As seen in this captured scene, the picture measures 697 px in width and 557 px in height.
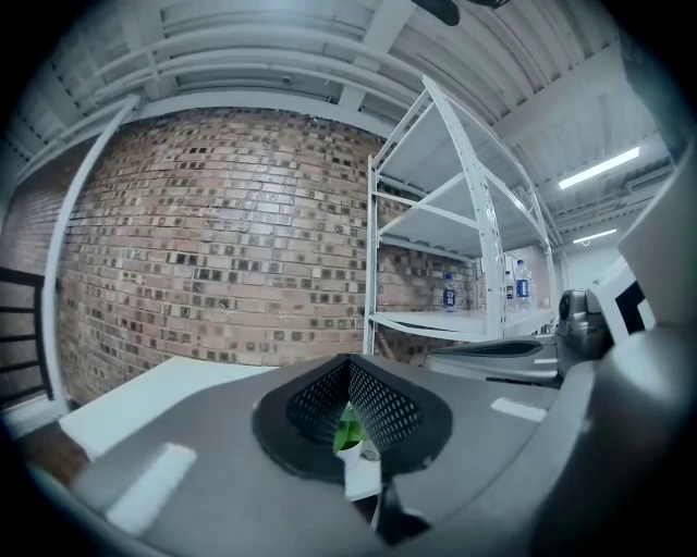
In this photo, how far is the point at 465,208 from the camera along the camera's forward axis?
20.76 inches

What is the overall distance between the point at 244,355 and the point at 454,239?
48.45 inches

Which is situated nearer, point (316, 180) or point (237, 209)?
point (237, 209)

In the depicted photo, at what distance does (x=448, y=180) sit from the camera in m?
0.882

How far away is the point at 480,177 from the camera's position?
292 mm

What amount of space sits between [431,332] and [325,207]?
0.758 metres

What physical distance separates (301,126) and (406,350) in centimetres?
157.9

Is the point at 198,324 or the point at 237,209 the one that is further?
the point at 237,209

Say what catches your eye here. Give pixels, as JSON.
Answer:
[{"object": "plant", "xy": [346, 432]}]

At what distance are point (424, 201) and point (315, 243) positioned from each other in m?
0.516

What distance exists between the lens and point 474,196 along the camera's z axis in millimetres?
301

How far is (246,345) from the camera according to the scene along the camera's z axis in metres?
0.623

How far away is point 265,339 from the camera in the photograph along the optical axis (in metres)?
0.654

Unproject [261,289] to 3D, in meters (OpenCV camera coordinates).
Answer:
(-0.386, 0.060, 0.679)

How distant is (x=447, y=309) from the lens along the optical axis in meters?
0.792

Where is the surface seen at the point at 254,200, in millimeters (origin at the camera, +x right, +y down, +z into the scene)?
(-471, -378, 711)

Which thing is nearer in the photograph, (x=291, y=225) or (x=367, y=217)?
(x=291, y=225)

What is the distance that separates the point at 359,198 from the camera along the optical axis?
908 millimetres
